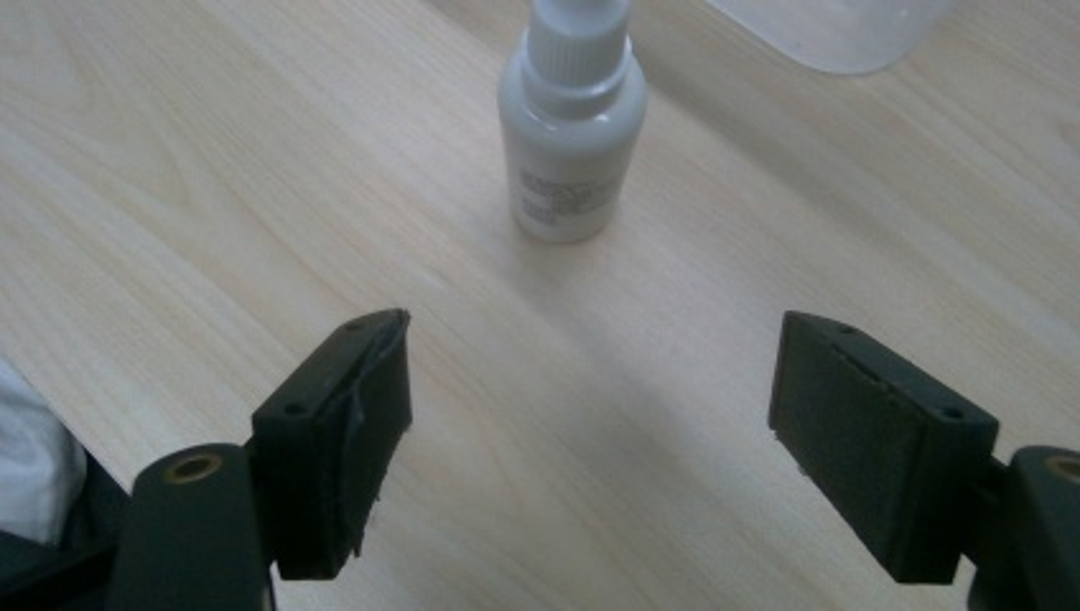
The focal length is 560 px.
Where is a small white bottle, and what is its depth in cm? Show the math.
Position in the image: (571, 120)
Endpoints: (503, 122), (640, 122)
Apparent size = 640 - 503 = 137 px
True size ~ 2.8 cm
Distance = focal length * true size / apparent size = 560 * 2.8 / 137 = 11.4 cm
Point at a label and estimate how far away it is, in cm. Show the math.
Position in the image: (561, 194)
Endpoints: (524, 196), (607, 203)
Apparent size = sqrt((607 - 524)**2 + (203 - 196)**2) = 83 px
True size ~ 2.0 cm
Distance = focal length * true size / apparent size = 560 * 2.0 / 83 = 13.5 cm
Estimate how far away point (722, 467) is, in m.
0.142
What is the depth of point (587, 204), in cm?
13.2
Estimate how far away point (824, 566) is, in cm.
13.7
